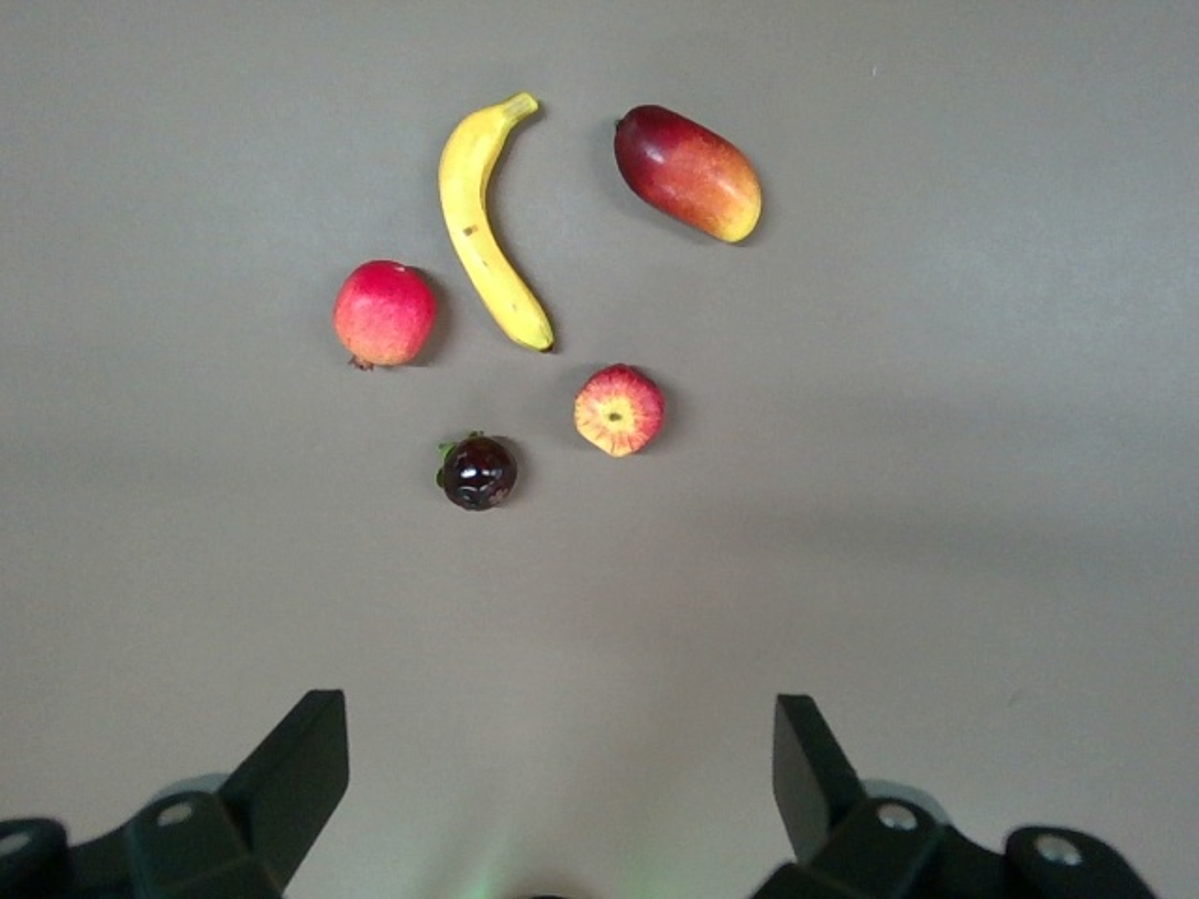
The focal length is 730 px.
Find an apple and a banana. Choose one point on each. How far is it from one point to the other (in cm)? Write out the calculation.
Apple: pixel (619, 409), depth: about 53.6 cm
Banana: pixel (486, 227), depth: about 54.8 cm
Offset in the image plane: about 17.1 cm
Depth offset = 54.8 - 53.6 = 1.2 cm
Total distance = sqrt(offset in the image plane^2 + depth offset^2) = sqrt(17.1^2 + 1.2^2) = 17.1 cm
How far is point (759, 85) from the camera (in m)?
0.54
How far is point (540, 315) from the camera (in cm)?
56.3
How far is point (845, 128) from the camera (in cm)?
54.2
